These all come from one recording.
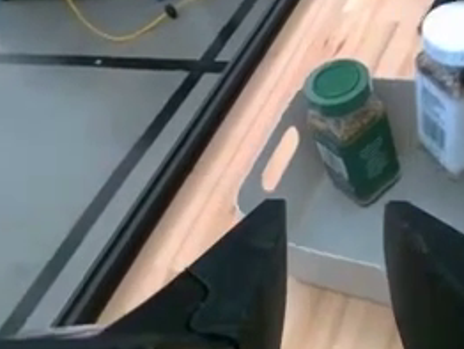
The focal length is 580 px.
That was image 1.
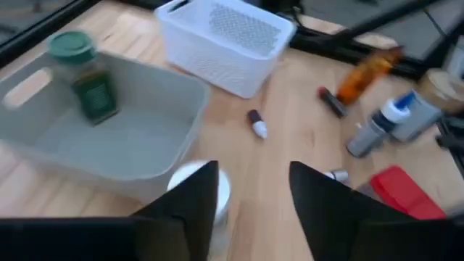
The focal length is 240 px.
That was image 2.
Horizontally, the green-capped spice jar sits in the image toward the left.
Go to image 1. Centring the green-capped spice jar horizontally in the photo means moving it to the left.
